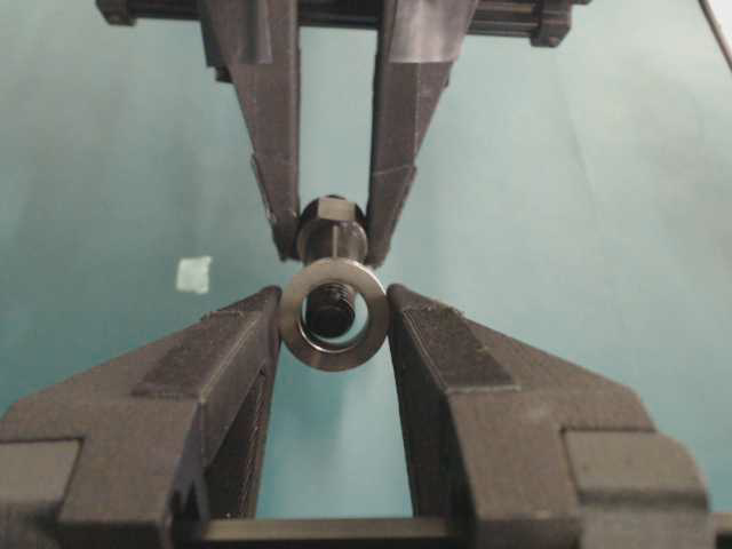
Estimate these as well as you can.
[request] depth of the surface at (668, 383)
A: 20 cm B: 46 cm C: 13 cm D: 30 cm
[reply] D
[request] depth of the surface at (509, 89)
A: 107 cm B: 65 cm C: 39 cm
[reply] C
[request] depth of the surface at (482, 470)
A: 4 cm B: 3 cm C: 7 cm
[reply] C
